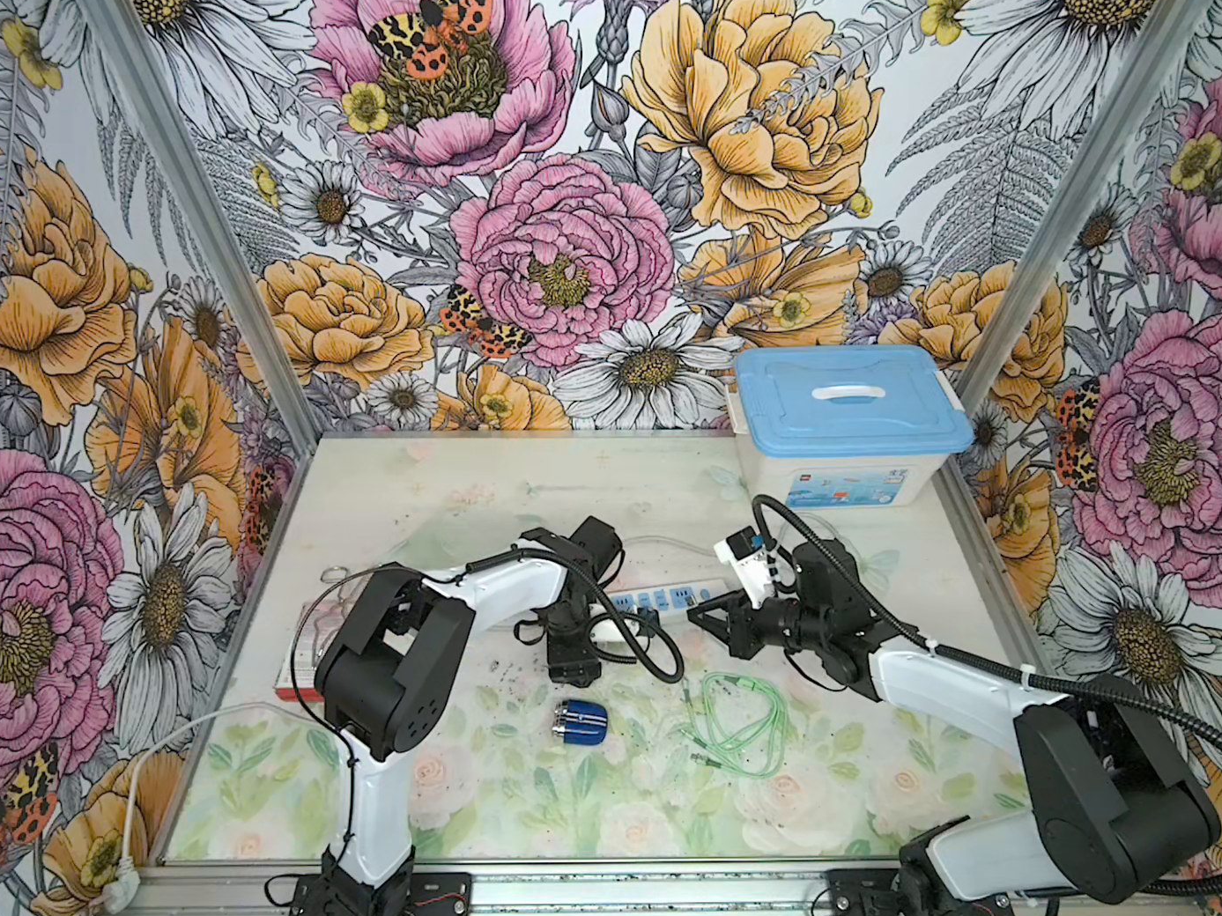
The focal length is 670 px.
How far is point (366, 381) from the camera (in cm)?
118.7
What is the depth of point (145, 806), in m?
0.83
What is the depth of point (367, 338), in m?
1.12
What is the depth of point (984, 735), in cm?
53.9
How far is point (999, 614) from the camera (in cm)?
102.8
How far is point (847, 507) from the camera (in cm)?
110.4
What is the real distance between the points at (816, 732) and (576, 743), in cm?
31.8
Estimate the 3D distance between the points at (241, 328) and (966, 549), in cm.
122.0
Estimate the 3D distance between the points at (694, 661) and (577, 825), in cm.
27.0
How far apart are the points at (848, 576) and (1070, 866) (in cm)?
30.6
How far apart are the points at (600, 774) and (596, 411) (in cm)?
65.0
